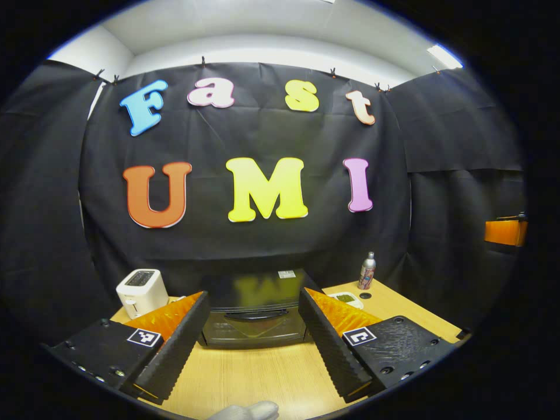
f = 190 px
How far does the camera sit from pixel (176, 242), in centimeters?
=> 62.3 cm.
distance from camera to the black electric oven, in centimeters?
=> 31.2 cm.
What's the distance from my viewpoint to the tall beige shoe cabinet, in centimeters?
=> I can't spot any tall beige shoe cabinet.
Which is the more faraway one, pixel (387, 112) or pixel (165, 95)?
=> Pixel (387, 112).
